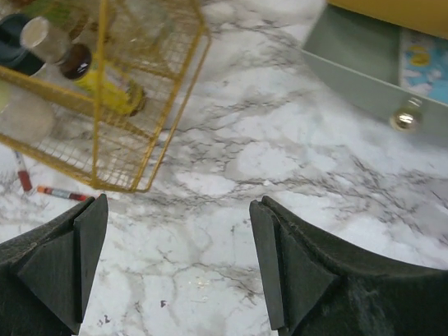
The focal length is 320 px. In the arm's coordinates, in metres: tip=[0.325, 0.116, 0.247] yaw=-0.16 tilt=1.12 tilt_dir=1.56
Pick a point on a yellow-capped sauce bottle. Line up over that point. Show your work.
Yellow-capped sauce bottle: pixel (122, 96)
Where the gripper would land: (252, 220)
Offset right in the picture ~ -0.117 m
Offset up in the picture ~ 0.131 m
Picture right, in the arm's axes = (cos(yaw), sin(yaw)) = (cos(-0.16), sin(-0.16)) = (0.987, -0.159)
Picture up, in the arm's axes = (-sin(yaw), cos(yaw)) = (0.159, 0.987)
Move = offset right * picture right + offset up * picture up = -0.117 * (0.987, -0.159) + 0.131 * (0.159, 0.987) = (-0.095, 0.148) m
Goal = tip + move = (0.325, 0.116) + (-0.095, 0.148) = (0.230, 0.264) m
Length of the move = sqrt((-0.095)**2 + 0.148**2) = 0.176 m
Lined up already (within 0.02 m)? 0.176 >= 0.02, so no
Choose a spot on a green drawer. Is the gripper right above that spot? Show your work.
Green drawer: pixel (350, 48)
Where the gripper would land: (252, 220)
Offset right in the picture ~ 0.115 m
Offset up in the picture ~ 0.164 m
Picture right, in the arm's axes = (cos(yaw), sin(yaw)) = (cos(-0.16), sin(-0.16)) = (0.987, -0.159)
Picture up, in the arm's axes = (-sin(yaw), cos(yaw)) = (0.159, 0.987)
Move = offset right * picture right + offset up * picture up = 0.115 * (0.987, -0.159) + 0.164 * (0.159, 0.987) = (0.140, 0.144) m
Goal = tip + move = (0.325, 0.116) + (0.140, 0.144) = (0.465, 0.260) m
Length of the move = sqrt(0.140**2 + 0.144**2) = 0.201 m
Lined up (within 0.02 m)? 0.201 >= 0.02, so no
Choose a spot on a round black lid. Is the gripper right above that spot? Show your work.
Round black lid: pixel (6, 52)
Where the gripper would land: (252, 220)
Offset right in the picture ~ -0.215 m
Offset up in the picture ~ 0.168 m
Picture right, in the arm's axes = (cos(yaw), sin(yaw)) = (cos(-0.16), sin(-0.16)) = (0.987, -0.159)
Picture up, in the arm's axes = (-sin(yaw), cos(yaw)) = (0.159, 0.987)
Move = offset right * picture right + offset up * picture up = -0.215 * (0.987, -0.159) + 0.168 * (0.159, 0.987) = (-0.185, 0.200) m
Goal = tip + move = (0.325, 0.116) + (-0.185, 0.200) = (0.140, 0.316) m
Length of the move = sqrt((-0.185)**2 + 0.200**2) = 0.272 m
Lined up (within 0.02 m)? 0.272 >= 0.02, so no
